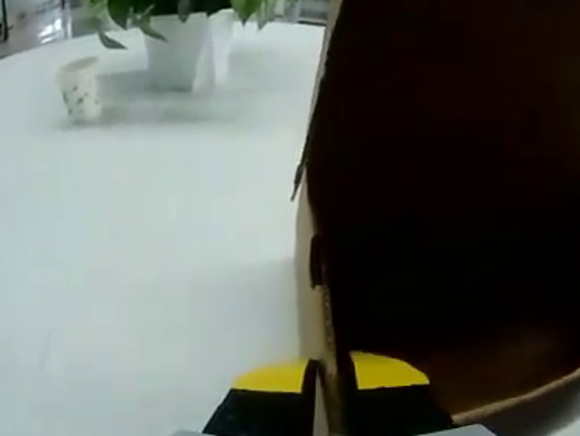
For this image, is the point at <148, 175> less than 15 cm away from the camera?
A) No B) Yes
A) No
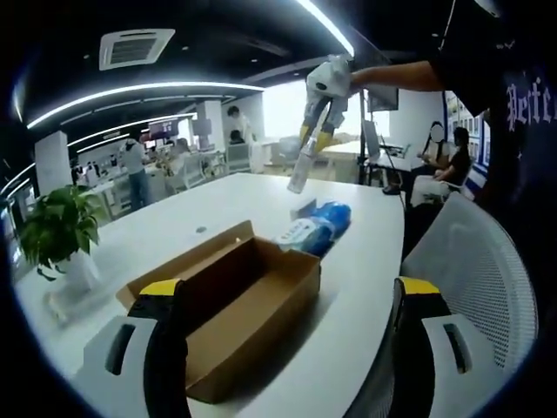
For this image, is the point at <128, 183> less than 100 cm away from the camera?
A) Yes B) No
B) No
